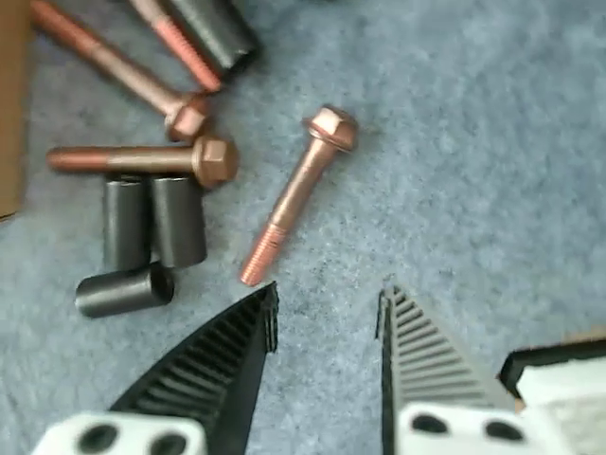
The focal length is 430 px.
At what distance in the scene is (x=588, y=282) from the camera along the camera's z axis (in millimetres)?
153

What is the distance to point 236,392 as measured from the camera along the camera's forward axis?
0.091 meters

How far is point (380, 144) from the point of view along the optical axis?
0.152 metres

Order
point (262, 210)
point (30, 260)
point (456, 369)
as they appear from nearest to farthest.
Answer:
1. point (456, 369)
2. point (262, 210)
3. point (30, 260)

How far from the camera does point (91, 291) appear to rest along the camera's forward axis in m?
0.175

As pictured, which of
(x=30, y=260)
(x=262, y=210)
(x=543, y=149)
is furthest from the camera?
(x=30, y=260)

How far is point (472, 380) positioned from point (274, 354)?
0.113m

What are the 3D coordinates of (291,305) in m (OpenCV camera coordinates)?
(-0.005, 0.032, 0.177)

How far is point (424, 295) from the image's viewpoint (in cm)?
16.5

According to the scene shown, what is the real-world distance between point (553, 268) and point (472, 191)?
41 mm

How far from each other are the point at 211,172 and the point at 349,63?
2.40 inches

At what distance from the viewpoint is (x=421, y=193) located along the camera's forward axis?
154 mm

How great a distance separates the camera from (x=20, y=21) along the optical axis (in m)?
0.149

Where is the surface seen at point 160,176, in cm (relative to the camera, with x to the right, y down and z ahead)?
(-5.4, -1.9, 16.0)

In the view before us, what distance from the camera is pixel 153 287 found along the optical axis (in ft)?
0.558

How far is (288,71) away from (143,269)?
3.70 inches

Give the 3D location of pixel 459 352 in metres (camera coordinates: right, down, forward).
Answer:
(0.034, 0.027, 0.095)

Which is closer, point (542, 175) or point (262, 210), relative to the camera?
point (542, 175)

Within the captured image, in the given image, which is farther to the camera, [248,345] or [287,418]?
[287,418]

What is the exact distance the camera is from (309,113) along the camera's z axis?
15.3 cm

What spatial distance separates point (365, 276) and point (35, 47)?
0.152 m

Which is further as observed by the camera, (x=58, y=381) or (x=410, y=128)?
(x=58, y=381)
